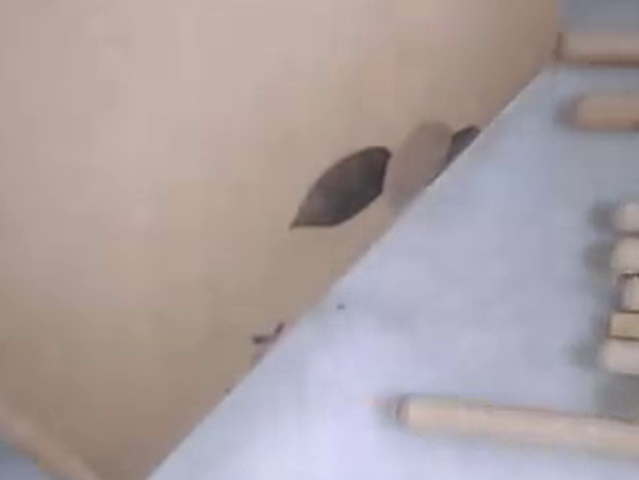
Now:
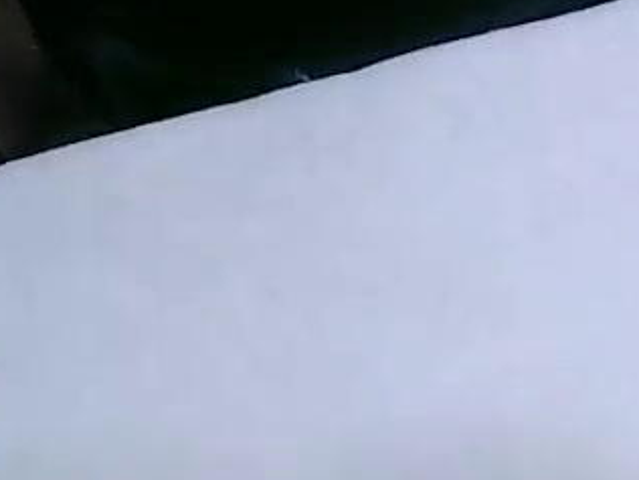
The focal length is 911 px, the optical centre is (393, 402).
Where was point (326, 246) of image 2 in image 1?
out of view
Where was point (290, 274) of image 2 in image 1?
out of view
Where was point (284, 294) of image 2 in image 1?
out of view
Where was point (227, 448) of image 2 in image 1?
out of view
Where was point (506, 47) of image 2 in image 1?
out of view
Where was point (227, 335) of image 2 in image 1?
out of view
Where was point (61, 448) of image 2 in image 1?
out of view
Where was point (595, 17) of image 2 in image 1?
out of view
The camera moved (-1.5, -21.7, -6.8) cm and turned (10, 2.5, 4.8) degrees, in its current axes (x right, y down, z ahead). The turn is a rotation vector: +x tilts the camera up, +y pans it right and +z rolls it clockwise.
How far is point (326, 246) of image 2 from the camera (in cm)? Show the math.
Same point in image 1: out of view, so can't triangulate
Estimated depth ≈ 31.5 cm
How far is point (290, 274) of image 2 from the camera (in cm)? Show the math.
Same point in image 1: out of view, so can't triangulate
Estimated depth ≈ 31.4 cm
